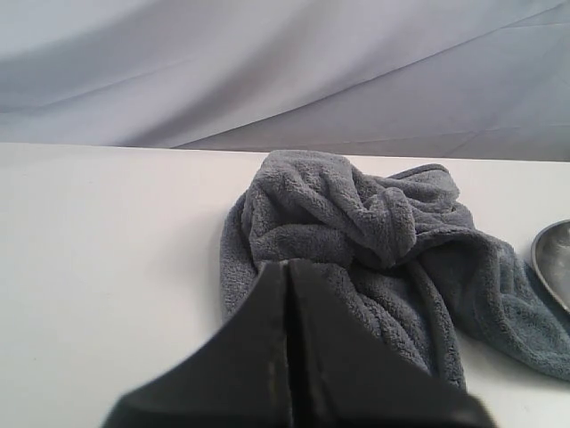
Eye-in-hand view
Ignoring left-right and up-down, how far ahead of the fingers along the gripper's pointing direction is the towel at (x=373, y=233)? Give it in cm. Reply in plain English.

The towel at (x=373, y=233): 21.6 centimetres.

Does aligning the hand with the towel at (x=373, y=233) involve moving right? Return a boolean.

true

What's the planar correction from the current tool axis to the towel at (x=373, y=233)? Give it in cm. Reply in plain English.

The gripper should go 7.0 centimetres to the right and 8.0 centimetres down.

